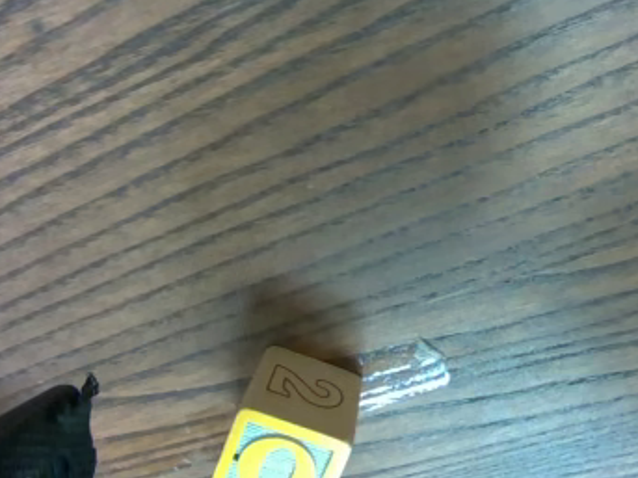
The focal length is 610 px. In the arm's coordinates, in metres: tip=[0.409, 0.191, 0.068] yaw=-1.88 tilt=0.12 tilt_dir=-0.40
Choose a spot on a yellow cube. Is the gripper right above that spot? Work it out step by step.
Yellow cube: at (289, 445)
Spot straight below the gripper: (407, 246)
Offset right in the image ≈ -0.029 m
Offset up in the image ≈ -0.041 m
Image right, in the arm's axes = (cos(yaw), sin(yaw)) = (cos(-1.88), sin(-1.88)) = (-0.304, -0.953)
Image up, in the arm's axes = (-sin(yaw), cos(yaw)) = (0.953, -0.304)
Move = offset right · image right + offset up · image up = -0.029 · (-0.304, -0.953) + (-0.041) · (0.953, -0.304) = (-0.030, 0.040) m
Target = tip + move = (0.409, 0.191) + (-0.030, 0.040) = (0.379, 0.231) m
Length of the move = √((-0.030)² + 0.040²) = 0.050 m
Lined up (within 0.02 m)? 0.050 ≥ 0.02, so no
